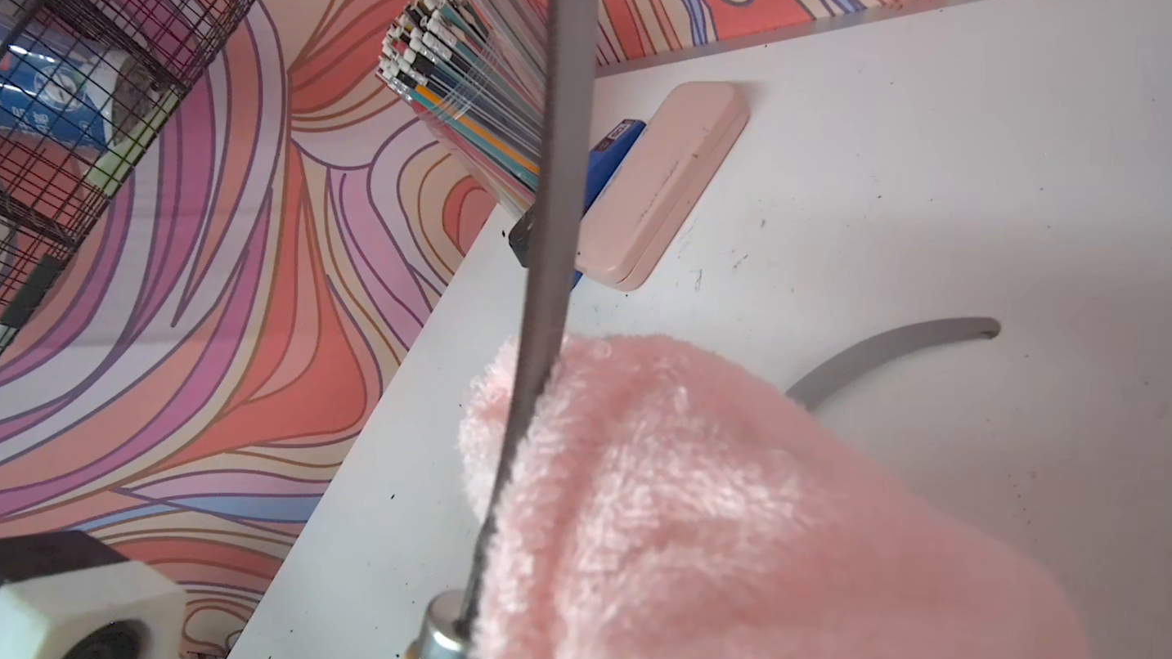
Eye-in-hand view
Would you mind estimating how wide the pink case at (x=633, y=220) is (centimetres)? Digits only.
6.5
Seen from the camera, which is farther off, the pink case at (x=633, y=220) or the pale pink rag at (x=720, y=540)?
pink case
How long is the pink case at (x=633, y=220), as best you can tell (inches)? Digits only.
6.6
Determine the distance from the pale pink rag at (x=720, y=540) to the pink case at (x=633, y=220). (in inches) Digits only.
14.1
